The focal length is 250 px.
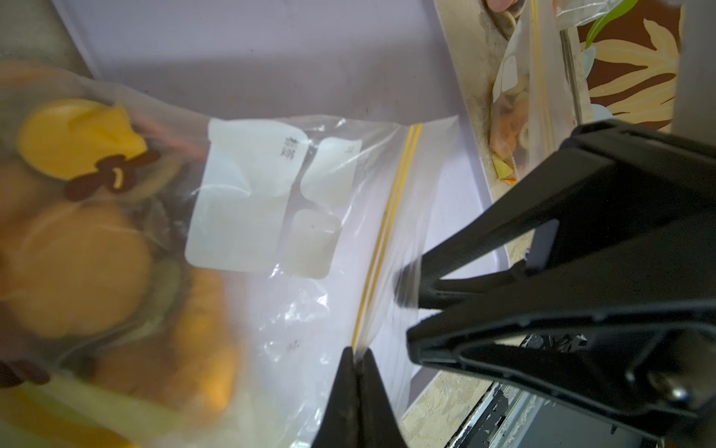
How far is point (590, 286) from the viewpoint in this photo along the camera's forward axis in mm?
60

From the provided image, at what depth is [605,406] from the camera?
2.97 inches

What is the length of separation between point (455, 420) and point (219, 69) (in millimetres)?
354

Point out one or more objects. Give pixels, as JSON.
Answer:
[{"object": "clear ziploc bag", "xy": [302, 217]}]

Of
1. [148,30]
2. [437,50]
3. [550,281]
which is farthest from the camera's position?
[437,50]

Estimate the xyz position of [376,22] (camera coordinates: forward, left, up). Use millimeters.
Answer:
(216, -18, 160)

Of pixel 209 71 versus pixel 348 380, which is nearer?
pixel 348 380

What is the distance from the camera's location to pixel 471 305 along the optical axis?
71 mm

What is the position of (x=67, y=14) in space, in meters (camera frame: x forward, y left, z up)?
(0.122, 0.140, 0.094)

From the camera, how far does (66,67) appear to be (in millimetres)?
122

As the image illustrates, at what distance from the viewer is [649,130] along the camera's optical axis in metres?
0.091

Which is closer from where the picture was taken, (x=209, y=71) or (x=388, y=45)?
(x=209, y=71)

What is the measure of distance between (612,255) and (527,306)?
0.023 meters

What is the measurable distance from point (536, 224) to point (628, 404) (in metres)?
0.054

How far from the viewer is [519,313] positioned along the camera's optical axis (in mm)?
64

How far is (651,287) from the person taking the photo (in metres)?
0.054

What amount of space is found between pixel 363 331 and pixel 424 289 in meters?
0.027

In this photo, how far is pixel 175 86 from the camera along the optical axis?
0.141 meters
